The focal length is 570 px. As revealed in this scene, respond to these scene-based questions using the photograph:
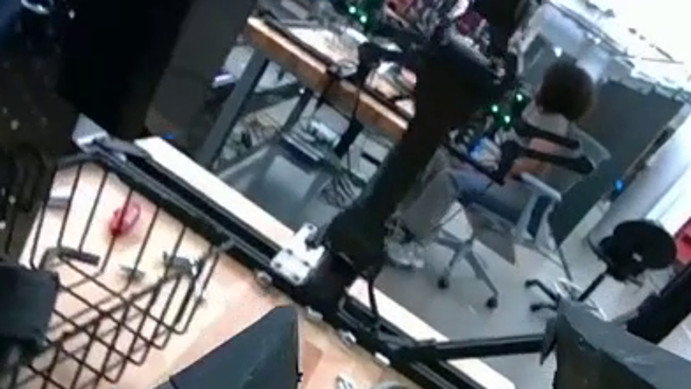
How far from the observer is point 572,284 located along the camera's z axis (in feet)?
12.939

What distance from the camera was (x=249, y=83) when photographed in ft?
6.383

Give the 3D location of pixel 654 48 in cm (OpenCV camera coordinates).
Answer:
(264.1, -124.9, 480.9)

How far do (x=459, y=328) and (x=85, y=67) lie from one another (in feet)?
8.850

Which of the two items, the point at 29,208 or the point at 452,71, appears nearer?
the point at 29,208

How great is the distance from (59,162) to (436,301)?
2.678 m

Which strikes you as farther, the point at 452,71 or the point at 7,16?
the point at 452,71

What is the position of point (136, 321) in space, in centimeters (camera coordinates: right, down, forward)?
(-21.5, 13.1, 59.2)

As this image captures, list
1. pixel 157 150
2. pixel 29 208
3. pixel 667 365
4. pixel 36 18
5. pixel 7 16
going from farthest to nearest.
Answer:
pixel 157 150 > pixel 29 208 > pixel 36 18 > pixel 7 16 > pixel 667 365

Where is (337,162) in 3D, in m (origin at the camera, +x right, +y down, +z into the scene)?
(-0.039, -0.164, 3.065)

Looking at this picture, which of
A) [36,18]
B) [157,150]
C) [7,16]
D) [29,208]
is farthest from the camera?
[157,150]

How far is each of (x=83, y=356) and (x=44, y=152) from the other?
17.5 centimetres

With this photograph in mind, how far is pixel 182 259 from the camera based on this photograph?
72.1 centimetres

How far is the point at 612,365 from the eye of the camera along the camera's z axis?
7.8cm

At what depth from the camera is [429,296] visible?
118.70 inches

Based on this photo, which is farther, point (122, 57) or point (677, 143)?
point (677, 143)

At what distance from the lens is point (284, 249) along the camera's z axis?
0.839 meters

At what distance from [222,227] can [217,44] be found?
17.61 inches

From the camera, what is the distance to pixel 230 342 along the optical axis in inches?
3.45

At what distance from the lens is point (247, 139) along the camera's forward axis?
8.725 ft

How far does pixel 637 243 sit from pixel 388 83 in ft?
7.559

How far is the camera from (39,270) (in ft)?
1.494

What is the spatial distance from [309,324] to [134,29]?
48.1 cm
